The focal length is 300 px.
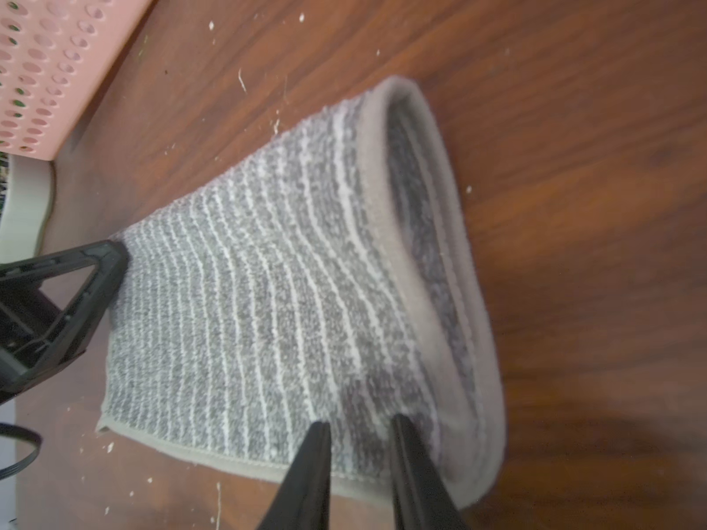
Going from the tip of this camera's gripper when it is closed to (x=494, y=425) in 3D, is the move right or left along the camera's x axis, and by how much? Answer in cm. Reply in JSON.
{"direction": "right", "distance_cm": 4.0}

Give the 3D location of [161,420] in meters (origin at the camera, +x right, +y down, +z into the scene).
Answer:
(-0.112, 0.084, 0.170)

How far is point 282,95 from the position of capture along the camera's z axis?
0.442 feet

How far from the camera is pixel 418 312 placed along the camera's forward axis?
84 mm

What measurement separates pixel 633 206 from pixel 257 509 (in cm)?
18.0

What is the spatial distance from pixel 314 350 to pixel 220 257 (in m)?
0.066

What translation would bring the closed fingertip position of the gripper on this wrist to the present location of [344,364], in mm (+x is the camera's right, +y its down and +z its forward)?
(-2, -19, 8)

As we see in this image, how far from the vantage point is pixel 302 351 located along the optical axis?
0.373 feet

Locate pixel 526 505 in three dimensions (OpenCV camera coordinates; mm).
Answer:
(46, 61, 81)

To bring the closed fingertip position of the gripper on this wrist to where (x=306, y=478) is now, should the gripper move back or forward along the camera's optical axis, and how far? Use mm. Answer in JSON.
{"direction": "back", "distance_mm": 27}

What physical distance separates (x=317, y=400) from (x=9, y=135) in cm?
38.2

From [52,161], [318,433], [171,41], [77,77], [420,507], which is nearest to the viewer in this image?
[420,507]

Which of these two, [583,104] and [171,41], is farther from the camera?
[171,41]

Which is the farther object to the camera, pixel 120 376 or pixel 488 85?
pixel 120 376

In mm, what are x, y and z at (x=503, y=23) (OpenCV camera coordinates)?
(43, -64, 86)

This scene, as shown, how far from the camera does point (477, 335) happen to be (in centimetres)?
8.6

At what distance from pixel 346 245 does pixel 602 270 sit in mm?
67

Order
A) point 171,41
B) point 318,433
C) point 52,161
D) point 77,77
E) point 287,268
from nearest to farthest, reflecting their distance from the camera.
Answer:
point 318,433 → point 287,268 → point 171,41 → point 77,77 → point 52,161

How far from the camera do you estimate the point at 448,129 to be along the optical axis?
0.094m

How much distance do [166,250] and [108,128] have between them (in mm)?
178

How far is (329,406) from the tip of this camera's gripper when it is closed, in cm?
1.4

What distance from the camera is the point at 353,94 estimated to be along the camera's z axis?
113mm

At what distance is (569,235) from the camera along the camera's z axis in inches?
3.00

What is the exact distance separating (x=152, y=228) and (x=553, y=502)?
0.703 ft

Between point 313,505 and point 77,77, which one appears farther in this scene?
point 77,77

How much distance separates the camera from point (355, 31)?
113 millimetres

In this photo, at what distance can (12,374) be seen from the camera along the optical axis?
169mm
